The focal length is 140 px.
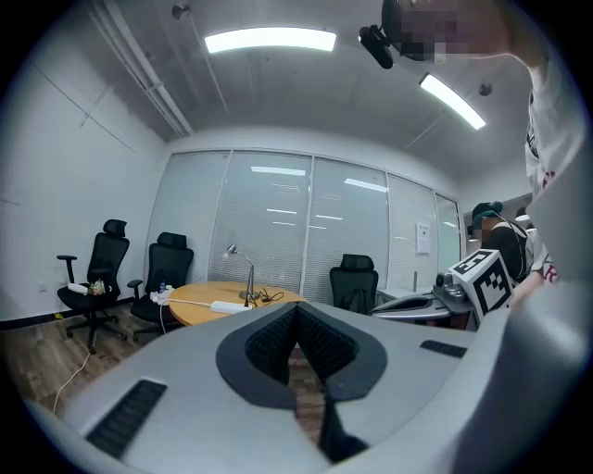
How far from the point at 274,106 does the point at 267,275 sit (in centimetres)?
255.2

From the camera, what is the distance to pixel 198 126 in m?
1.651

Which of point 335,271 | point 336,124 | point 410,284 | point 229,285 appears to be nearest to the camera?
point 229,285

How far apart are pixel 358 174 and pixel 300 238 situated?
1.173 meters

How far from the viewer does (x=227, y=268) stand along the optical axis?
1.447 m

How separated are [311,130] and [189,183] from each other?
73.42 inches

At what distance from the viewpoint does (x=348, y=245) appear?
1573 mm

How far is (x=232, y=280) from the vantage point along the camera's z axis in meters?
1.437

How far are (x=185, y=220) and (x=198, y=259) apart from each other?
1.720ft

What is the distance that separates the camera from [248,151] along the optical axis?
163.7 cm

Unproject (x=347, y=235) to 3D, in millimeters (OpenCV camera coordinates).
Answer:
(607, 3, 1587)

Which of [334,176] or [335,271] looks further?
[334,176]

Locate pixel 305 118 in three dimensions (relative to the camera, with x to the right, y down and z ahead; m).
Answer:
(0.137, -1.778, 1.765)

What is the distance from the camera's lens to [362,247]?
1.584 meters

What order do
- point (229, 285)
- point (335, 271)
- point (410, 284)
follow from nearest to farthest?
point (229, 285)
point (335, 271)
point (410, 284)

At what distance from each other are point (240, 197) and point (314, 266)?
3.831ft

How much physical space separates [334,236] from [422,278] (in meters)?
1.572

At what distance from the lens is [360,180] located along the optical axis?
169.8 cm

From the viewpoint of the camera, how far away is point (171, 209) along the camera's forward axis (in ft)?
4.836

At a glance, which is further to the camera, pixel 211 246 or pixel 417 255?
pixel 417 255

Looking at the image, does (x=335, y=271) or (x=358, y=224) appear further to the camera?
(x=358, y=224)

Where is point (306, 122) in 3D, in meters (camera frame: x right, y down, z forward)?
(0.148, -1.693, 1.758)

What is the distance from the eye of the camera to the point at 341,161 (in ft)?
5.591
